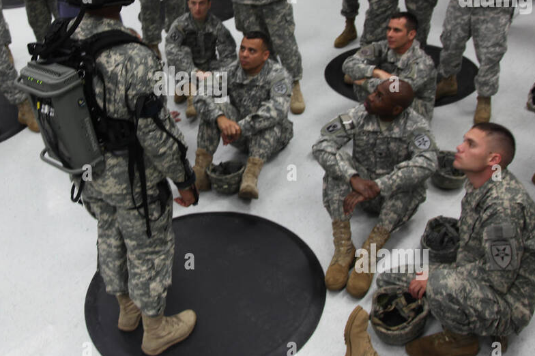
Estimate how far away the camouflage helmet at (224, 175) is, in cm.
352.9
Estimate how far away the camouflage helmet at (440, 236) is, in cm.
278.3
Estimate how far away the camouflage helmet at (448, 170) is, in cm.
326.6
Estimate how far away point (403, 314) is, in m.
2.518
